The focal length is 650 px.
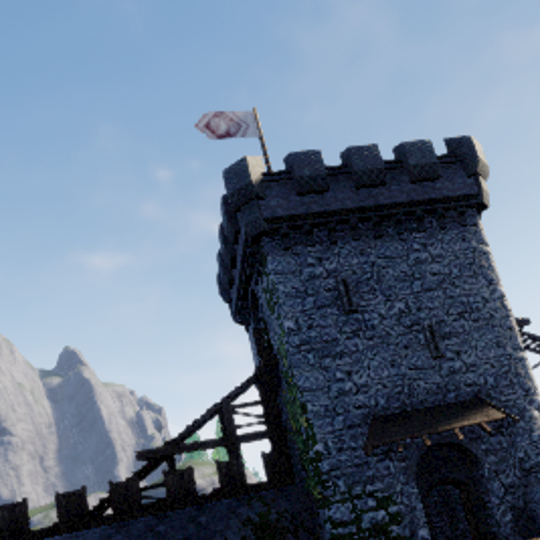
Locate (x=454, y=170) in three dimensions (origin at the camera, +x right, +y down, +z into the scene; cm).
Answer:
(831, -429, 2879)

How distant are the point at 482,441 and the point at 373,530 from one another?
563cm

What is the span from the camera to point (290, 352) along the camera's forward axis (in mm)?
24956

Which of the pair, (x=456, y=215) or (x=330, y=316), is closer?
(x=330, y=316)

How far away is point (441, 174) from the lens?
93.9 ft

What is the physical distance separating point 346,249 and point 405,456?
881cm

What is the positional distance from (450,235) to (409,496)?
450 inches

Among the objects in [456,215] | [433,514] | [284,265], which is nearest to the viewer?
[284,265]

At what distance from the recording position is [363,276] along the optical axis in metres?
26.6

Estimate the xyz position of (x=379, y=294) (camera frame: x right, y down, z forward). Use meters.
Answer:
(4.60, 1.07, 26.30)

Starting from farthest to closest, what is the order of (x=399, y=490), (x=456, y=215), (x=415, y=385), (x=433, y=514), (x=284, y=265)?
(x=433, y=514) → (x=456, y=215) → (x=284, y=265) → (x=415, y=385) → (x=399, y=490)

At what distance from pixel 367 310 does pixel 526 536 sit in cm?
1062

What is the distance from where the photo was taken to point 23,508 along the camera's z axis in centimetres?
2351

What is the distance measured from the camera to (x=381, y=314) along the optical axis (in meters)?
25.9

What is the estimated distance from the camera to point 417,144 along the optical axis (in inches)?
1123

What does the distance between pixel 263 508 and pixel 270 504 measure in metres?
0.28

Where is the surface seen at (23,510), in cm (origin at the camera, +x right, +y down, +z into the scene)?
(-882, 881, 2353)

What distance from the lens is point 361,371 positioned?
81.3 feet

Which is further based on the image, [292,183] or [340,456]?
[292,183]

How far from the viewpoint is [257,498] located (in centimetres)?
2414

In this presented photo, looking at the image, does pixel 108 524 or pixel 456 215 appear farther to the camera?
pixel 456 215

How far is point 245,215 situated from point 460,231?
368 inches

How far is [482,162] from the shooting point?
2890cm
